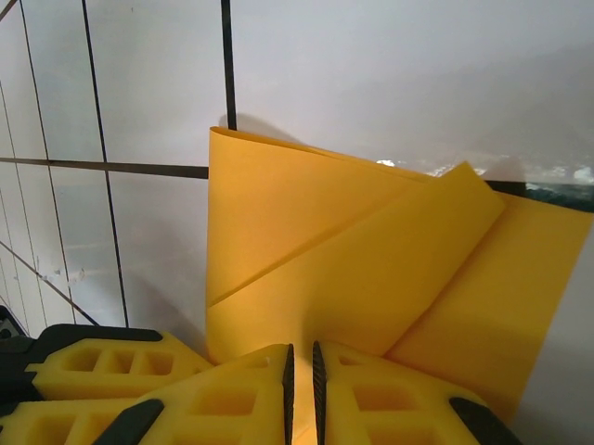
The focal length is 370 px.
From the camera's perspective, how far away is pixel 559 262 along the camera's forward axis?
0.185 ft

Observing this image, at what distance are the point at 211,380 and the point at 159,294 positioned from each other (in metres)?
0.10

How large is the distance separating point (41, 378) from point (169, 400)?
0.236 feet

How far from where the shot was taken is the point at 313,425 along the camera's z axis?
3.98 inches

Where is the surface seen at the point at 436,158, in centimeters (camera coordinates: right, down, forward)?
(2.6, -1.2, 6.7)

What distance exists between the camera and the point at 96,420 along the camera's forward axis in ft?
0.33

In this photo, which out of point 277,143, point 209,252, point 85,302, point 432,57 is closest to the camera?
point 432,57

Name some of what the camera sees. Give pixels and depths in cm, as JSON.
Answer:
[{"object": "paper", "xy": [353, 241], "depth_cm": 7.8}]

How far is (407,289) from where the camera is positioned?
0.07 meters

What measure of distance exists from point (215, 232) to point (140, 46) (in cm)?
7.6

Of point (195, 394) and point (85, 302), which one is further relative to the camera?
point (85, 302)

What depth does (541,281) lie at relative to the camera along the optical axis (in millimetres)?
58

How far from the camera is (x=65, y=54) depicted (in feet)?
0.60

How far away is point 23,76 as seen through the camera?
0.24m

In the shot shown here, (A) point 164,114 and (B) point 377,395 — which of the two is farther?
(A) point 164,114

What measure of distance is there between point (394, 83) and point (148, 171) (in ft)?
0.36

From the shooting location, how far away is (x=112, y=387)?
4.36 inches

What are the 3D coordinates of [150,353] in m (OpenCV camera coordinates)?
(-0.050, 0.044, 0.126)
